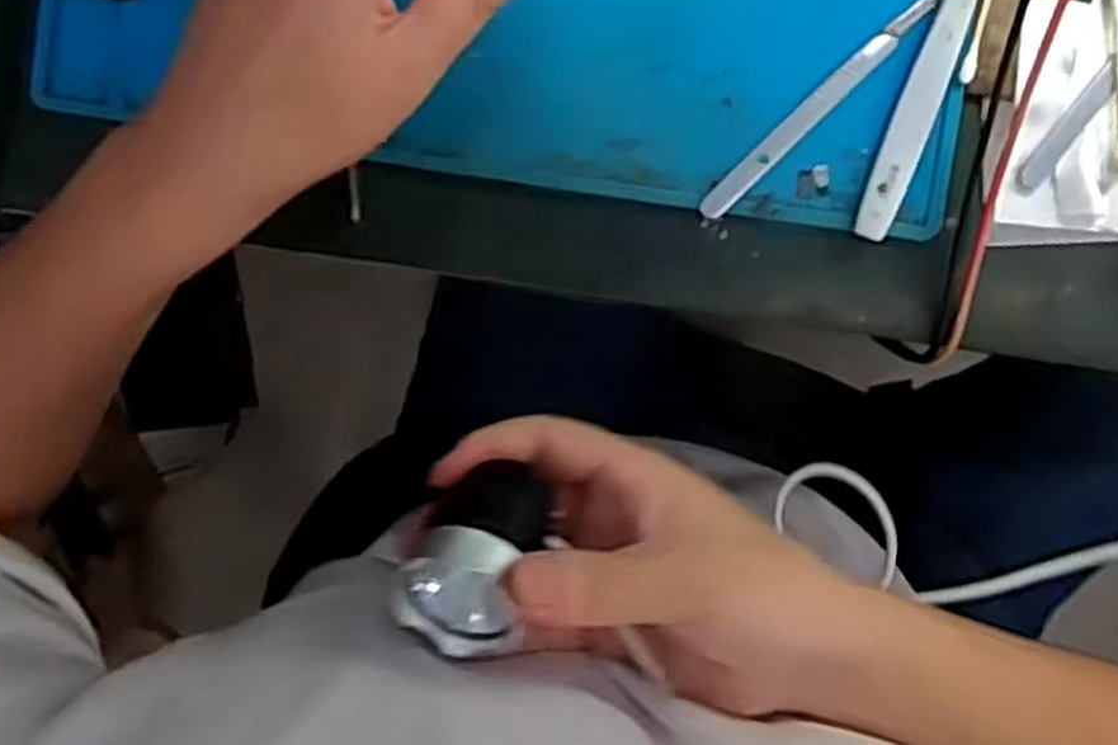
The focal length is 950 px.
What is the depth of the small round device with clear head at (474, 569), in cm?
30.1
